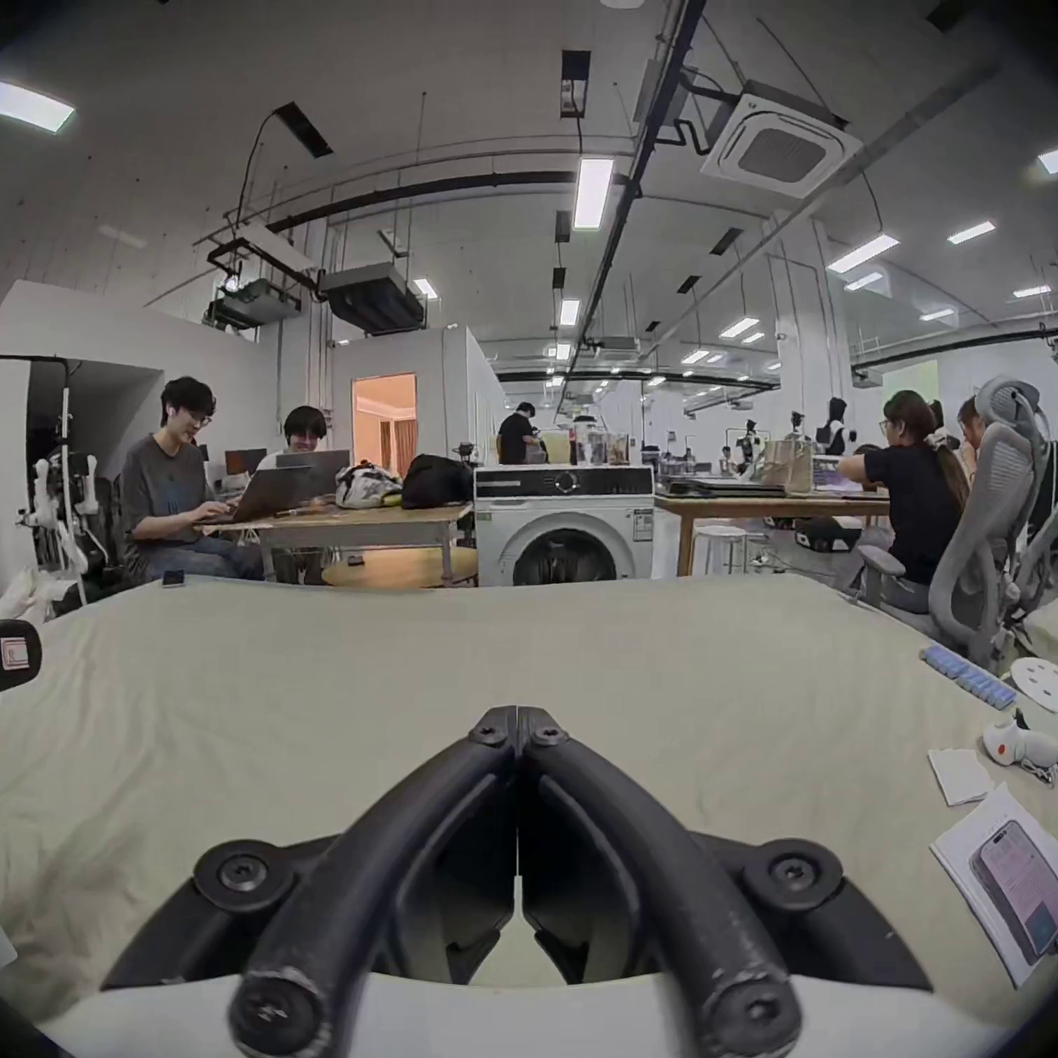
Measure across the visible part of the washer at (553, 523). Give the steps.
Real size ≈ 57.6 cm
Edges: (476, 526), (652, 521)
Size in the image = √((652 - 476)² + (526 - 521)²) = 176 px
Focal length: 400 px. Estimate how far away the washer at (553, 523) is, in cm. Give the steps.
Depth = focal length · real size / size in the image = 400 · 57.6 / 176 = 130.9 cm
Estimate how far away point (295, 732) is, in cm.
38.7
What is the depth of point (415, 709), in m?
0.457
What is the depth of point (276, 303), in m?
4.305
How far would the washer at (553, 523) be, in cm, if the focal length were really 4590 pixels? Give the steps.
Depth = focal length · real size / size in the image = 4590 · 57.6 / 176 = 1502.2 cm
